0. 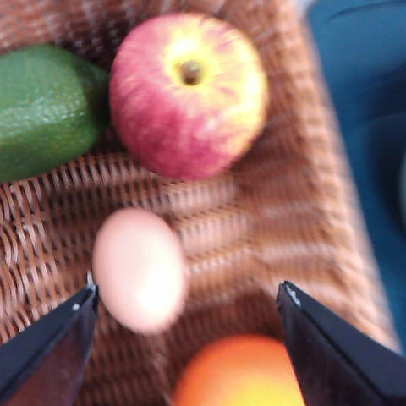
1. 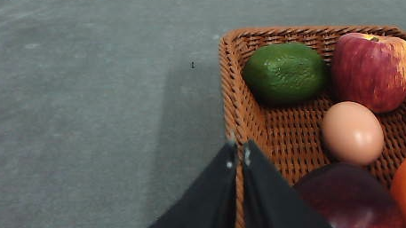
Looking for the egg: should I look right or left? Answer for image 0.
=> left
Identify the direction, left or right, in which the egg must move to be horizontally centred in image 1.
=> left
